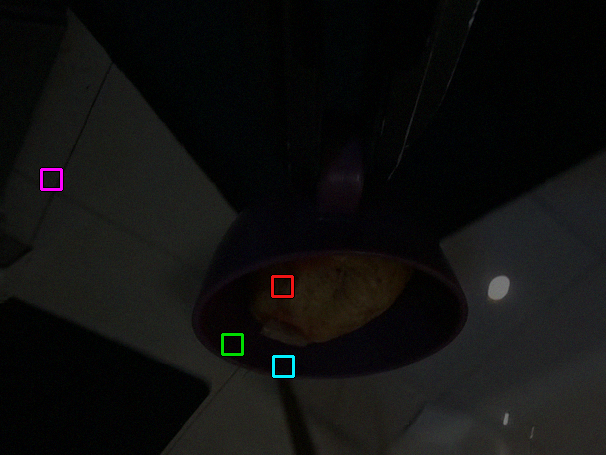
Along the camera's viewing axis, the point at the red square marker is 135mm out.
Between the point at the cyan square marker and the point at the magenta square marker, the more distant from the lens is the point at the magenta square marker.
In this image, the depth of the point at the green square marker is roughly 159mm.
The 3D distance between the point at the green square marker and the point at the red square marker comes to 43mm.
